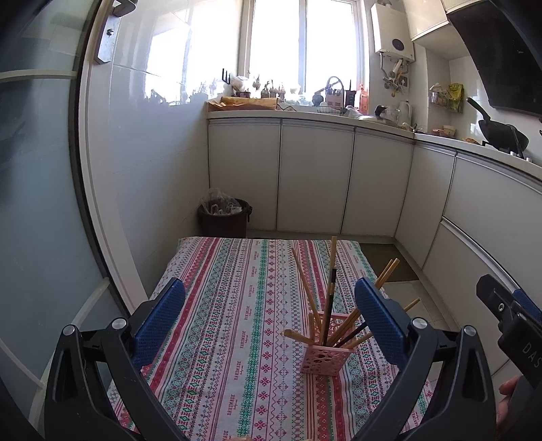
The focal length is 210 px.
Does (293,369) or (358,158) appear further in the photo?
(358,158)

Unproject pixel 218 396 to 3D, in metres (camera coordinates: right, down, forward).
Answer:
(-0.085, 0.283, 0.245)

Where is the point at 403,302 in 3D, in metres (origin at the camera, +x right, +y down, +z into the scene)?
(0.638, 0.388, 0.807)

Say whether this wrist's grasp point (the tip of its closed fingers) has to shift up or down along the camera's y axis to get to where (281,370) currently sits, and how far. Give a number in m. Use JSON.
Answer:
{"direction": "down", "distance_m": 0.228}

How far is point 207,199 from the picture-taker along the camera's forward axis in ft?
3.666

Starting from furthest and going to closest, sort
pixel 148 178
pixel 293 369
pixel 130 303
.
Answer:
pixel 148 178
pixel 130 303
pixel 293 369

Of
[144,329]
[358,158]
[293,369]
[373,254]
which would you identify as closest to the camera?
[144,329]

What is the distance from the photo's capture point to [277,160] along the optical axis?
3.567 feet

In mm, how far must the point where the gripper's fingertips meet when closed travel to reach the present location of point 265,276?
423

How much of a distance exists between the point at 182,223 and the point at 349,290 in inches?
28.06

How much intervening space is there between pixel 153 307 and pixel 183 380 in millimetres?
318

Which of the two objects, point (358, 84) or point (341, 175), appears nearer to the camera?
point (341, 175)

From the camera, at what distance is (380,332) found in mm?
71

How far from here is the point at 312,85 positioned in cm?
145.4

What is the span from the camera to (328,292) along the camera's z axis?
295 millimetres

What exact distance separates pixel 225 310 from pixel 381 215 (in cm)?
112.4

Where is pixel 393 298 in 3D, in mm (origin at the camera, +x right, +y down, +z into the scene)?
(596, 372, 842)

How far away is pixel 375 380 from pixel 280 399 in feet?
0.569

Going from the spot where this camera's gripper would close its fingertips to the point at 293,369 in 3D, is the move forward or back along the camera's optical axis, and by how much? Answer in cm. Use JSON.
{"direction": "forward", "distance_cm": 17.3}

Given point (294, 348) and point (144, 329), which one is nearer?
point (144, 329)

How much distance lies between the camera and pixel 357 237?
126.2 cm

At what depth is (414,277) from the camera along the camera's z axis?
0.967m

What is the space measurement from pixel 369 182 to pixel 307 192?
37.0 cm

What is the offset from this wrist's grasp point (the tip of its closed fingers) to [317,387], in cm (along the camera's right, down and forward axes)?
(8.0, 24.6, 13.7)

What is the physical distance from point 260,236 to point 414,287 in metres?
0.969

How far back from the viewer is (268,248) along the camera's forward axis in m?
0.652

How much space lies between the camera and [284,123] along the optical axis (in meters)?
0.999
